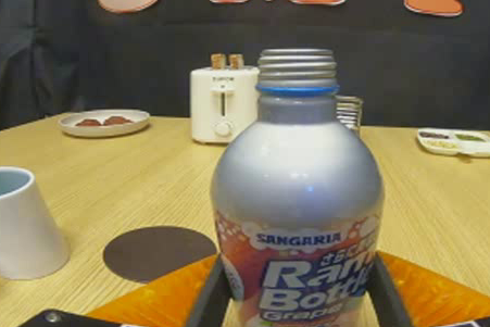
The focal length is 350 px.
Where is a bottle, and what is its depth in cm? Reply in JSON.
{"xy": [296, 209], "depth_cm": 10.8}
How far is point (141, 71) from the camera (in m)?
1.02
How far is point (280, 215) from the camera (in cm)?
10.9
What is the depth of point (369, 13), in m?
0.88
